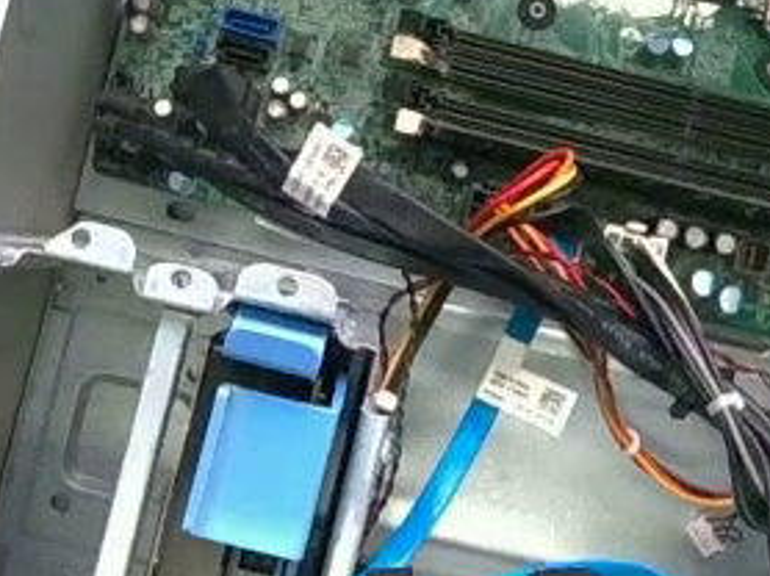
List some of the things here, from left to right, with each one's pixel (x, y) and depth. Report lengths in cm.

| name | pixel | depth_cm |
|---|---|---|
| black cable bundle | [217, 142] | 27.6 |
| blue plastic drive latch | [261, 469] | 18.7 |
| blue flat cable | [477, 422] | 29.0 |

